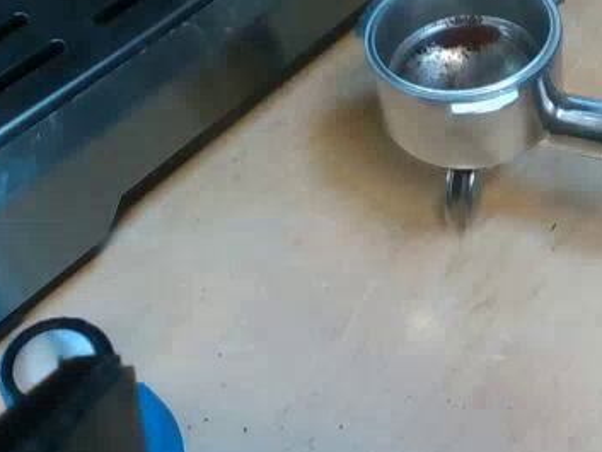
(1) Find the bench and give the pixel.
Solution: (355,316)
